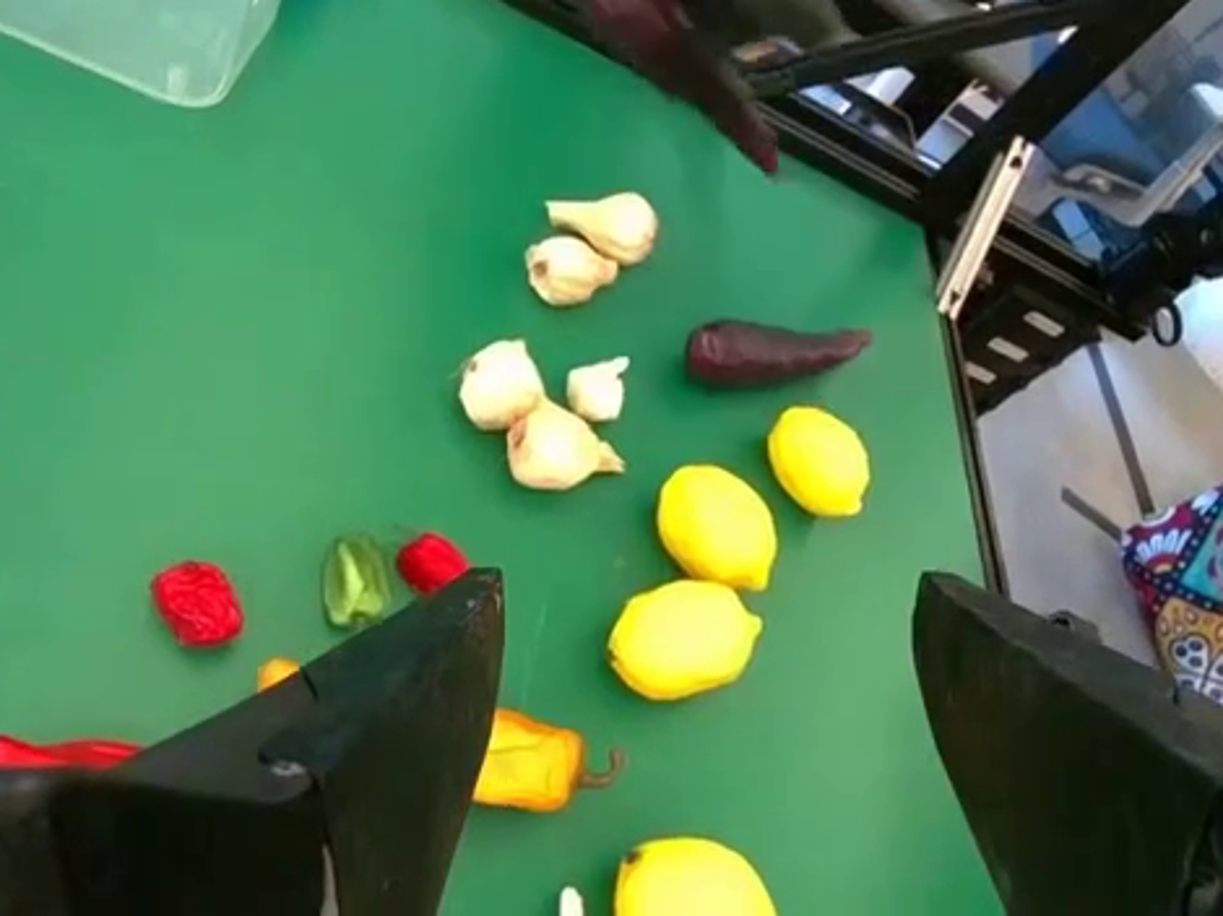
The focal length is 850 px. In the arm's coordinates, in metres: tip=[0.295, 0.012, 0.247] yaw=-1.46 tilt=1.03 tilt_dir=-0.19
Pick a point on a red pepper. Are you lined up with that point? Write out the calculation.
Red pepper: at (196, 594)
Going straight down, the gripper lands at: (355, 878)
Error right in the image ~ -0.077 m
Error up in the image ~ 0.086 m
Image right, in the arm's axes = (cos(yaw), sin(yaw)) = (cos(-1.46), sin(-1.46)) = (0.111, -0.994)
Image up, in the arm's axes = (-sin(yaw), cos(yaw)) = (0.994, 0.111)
Move = error right * image right + error up * image up = -0.077 * (0.111, -0.994) + 0.086 * (0.994, 0.111) = (0.077, 0.086) m
New position = tip + move = (0.295, 0.012) + (0.077, 0.086) = (0.372, 0.098) m
Length of the move = sqrt(0.077**2 + 0.086**2) = 0.115 m
Lined up (within 0.02 m)? 0.115 >= 0.02, so no
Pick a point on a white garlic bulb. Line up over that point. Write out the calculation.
White garlic bulb: at (571, 269)
Going straight down, the gripper lands at: (355, 878)
Error right in the image ~ 0.056 m
Error up in the image ~ 0.312 m
Image right, in the arm's axes = (cos(yaw), sin(yaw)) = (cos(-1.46), sin(-1.46)) = (0.111, -0.994)
Image up, in the arm's axes = (-sin(yaw), cos(yaw)) = (0.994, 0.111)
Move = error right * image right + error up * image up = 0.056 * (0.111, -0.994) + 0.312 * (0.994, 0.111) = (0.316, -0.021) m
New position = tip + move = (0.295, 0.012) + (0.316, -0.021) = (0.611, -0.009) m
Length of the move = sqrt(0.316**2 + (-0.021)**2) = 0.317 m
Lined up already (within 0.02 m)? 0.317 >= 0.02, so no
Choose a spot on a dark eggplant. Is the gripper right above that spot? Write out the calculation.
Dark eggplant: at (745, 355)
Going straight down, the gripper lands at: (355, 878)
Error right in the image ~ 0.165 m
Error up in the image ~ 0.284 m
Image right, in the arm's axes = (cos(yaw), sin(yaw)) = (cos(-1.46), sin(-1.46)) = (0.111, -0.994)
Image up, in the arm's axes = (-sin(yaw), cos(yaw)) = (0.994, 0.111)
Move = error right * image right + error up * image up = 0.165 * (0.111, -0.994) + 0.284 * (0.994, 0.111) = (0.301, -0.132) m
New position = tip + move = (0.295, 0.012) + (0.301, -0.132) = (0.596, -0.120) m
Length of the move = sqrt(0.301**2 + (-0.132)**2) = 0.329 m
Lined up (within 0.02 m)? 0.329 >= 0.02, so no
